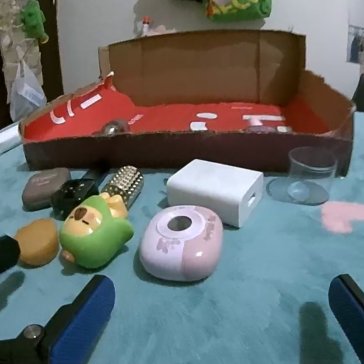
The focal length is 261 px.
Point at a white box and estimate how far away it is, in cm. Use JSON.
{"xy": [215, 189], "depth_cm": 17.1}
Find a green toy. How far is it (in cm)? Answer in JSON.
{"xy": [92, 228], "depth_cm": 13.1}
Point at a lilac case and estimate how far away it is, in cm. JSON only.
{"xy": [182, 242], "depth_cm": 12.9}
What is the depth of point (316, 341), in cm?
10.2
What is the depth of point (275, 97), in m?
0.43
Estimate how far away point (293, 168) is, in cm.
19.2
